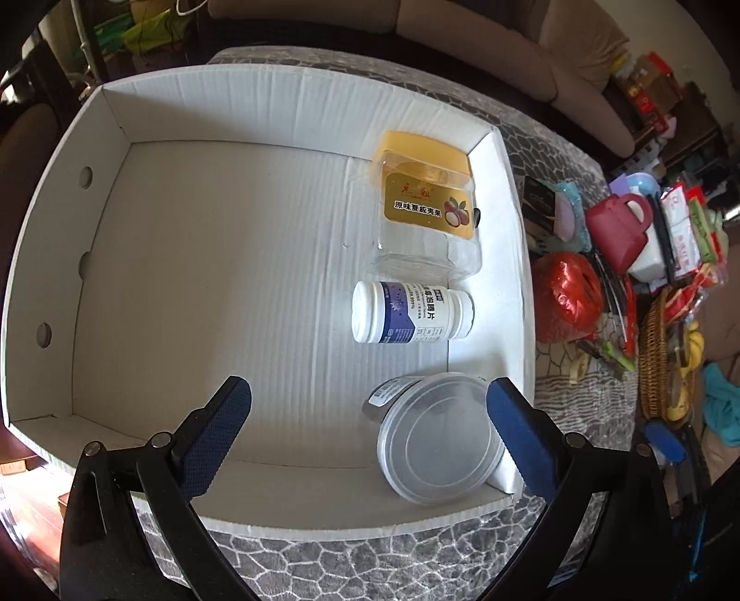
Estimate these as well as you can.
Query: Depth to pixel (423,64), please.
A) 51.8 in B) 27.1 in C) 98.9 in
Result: B
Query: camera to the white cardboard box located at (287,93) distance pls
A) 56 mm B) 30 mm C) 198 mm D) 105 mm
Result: C
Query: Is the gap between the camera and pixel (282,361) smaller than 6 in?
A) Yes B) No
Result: B
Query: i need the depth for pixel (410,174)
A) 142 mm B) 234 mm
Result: B
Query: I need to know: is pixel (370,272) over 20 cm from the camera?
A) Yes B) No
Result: A
